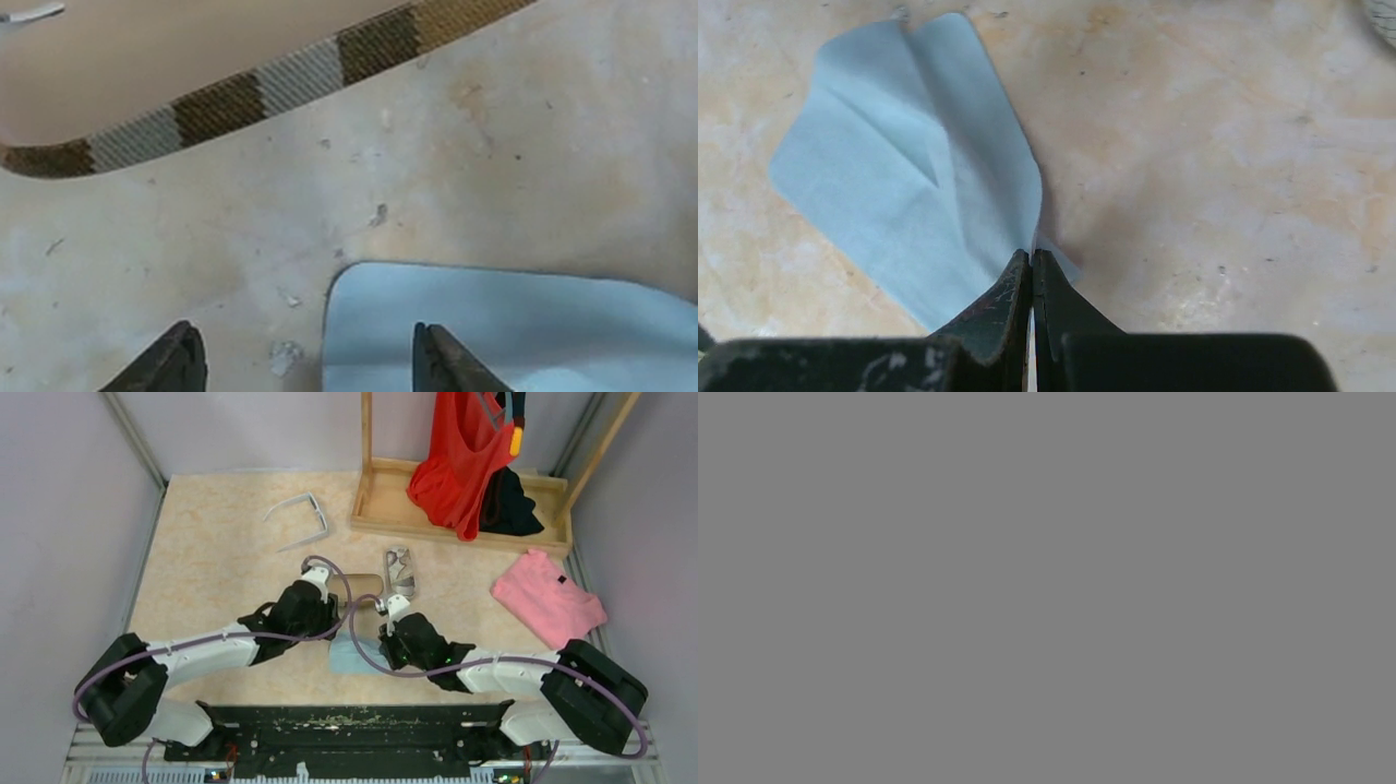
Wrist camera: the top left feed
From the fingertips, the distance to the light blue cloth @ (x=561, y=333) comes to 9.5 centimeters.
